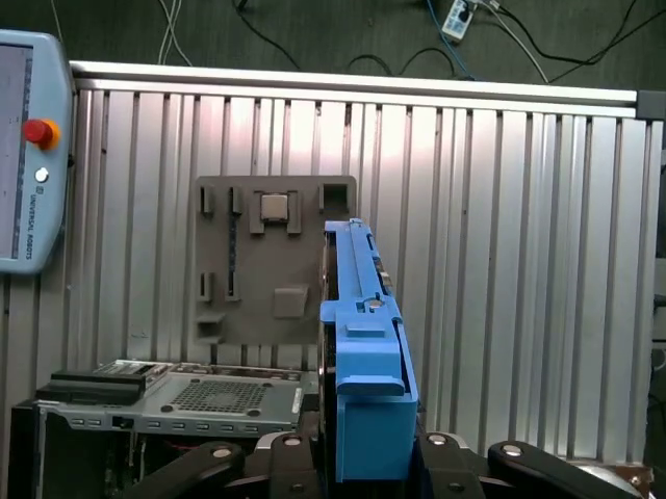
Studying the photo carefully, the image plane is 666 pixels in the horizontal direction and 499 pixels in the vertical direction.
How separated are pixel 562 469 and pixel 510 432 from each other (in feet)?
1.680

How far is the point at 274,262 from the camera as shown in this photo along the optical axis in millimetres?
535

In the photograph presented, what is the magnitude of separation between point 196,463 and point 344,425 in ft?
0.126

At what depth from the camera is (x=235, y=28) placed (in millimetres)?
1380

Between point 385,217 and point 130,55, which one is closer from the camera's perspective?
point 385,217

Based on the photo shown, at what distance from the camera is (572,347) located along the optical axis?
545 millimetres

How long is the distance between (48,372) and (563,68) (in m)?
1.652

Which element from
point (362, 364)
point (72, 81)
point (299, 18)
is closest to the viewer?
point (362, 364)

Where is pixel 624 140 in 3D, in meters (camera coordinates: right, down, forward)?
(0.392, -0.151, 0.543)

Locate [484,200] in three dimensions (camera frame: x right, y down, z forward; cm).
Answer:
(20.3, -7.2, 54.4)

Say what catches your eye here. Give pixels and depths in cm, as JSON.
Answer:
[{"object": "disk", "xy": [364, 355], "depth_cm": 10.9}, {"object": "teach pendant", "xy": [31, 156], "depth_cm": 50.1}, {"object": "grey fixture", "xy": [276, 261], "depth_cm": 53.5}]

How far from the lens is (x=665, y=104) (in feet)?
1.773

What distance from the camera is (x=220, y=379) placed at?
47.9 cm

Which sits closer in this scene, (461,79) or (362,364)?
(362,364)

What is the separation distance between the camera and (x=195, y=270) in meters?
0.542

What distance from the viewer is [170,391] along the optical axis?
0.430 m

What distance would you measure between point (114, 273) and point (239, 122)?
26.0cm

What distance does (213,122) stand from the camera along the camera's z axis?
543 millimetres
